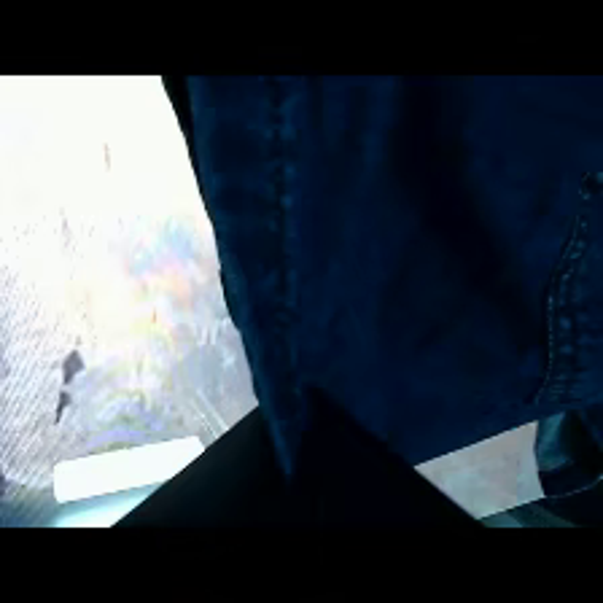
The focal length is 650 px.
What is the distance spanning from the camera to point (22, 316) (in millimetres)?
179

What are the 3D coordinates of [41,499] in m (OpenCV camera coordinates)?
(-0.073, 0.058, 0.198)

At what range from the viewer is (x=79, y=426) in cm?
19.6

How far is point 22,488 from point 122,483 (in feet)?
0.10

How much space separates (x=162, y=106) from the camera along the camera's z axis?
0.17 m

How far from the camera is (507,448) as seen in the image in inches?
11.48

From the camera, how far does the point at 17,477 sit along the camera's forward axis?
193mm

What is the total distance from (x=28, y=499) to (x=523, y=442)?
0.695 ft

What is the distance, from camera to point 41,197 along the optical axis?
170 mm

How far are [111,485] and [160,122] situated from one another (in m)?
0.11

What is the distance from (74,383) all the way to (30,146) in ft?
0.23

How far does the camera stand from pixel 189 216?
0.19m

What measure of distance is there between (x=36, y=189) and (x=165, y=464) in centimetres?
9.7

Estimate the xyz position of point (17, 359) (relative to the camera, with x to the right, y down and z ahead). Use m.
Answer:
(-0.074, 0.013, 0.182)

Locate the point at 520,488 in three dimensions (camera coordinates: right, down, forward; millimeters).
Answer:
(114, 84, 306)

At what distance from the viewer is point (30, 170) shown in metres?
0.17

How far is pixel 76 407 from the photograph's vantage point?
194 mm
